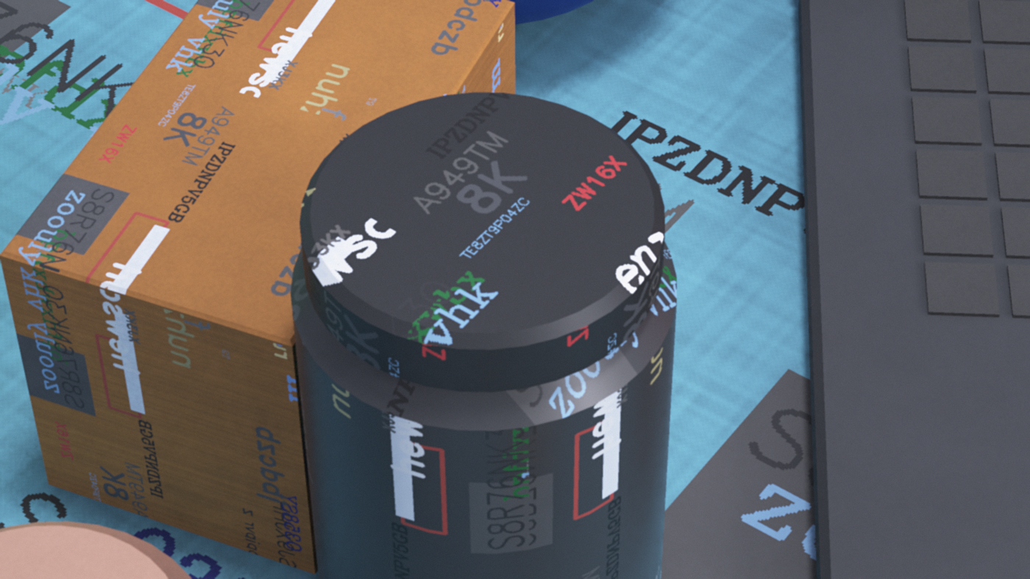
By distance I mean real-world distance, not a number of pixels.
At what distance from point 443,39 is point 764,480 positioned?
0.120 meters

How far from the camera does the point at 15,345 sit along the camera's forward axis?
59.6 centimetres

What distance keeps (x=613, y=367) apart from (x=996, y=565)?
121 mm

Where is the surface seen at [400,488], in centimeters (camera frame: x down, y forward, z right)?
(3.6, 46.8, -2.1)

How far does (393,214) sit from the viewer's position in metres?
0.460

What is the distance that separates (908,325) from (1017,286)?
0.093 feet

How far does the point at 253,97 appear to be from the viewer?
0.545m

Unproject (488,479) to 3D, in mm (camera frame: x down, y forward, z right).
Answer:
(34, 461, -5)

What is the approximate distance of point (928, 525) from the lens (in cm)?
54.3

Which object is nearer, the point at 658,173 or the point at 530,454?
the point at 530,454

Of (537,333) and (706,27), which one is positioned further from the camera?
(706,27)

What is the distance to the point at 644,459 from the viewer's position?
48.2 centimetres

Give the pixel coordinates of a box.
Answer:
[212,253]

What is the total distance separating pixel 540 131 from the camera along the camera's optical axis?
0.475 m

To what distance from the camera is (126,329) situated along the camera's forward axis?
51.4 cm

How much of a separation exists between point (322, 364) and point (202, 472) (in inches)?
3.41

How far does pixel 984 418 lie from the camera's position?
1.848 feet

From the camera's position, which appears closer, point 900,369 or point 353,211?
point 353,211
